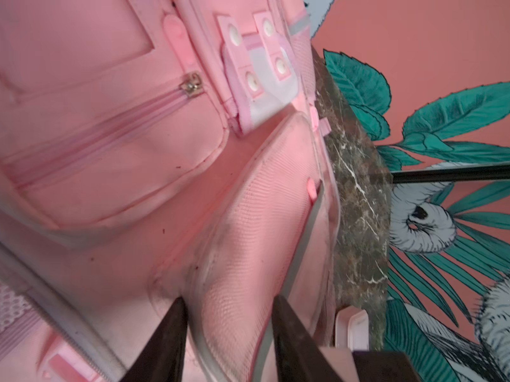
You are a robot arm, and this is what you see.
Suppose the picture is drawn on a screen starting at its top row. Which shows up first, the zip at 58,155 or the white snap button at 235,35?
the white snap button
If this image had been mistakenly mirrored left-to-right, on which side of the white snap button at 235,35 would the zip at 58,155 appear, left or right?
right
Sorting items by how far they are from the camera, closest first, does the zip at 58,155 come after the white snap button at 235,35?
no
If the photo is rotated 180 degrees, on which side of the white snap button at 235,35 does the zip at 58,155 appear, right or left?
right
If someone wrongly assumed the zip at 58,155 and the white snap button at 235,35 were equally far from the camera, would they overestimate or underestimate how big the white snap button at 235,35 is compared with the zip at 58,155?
underestimate
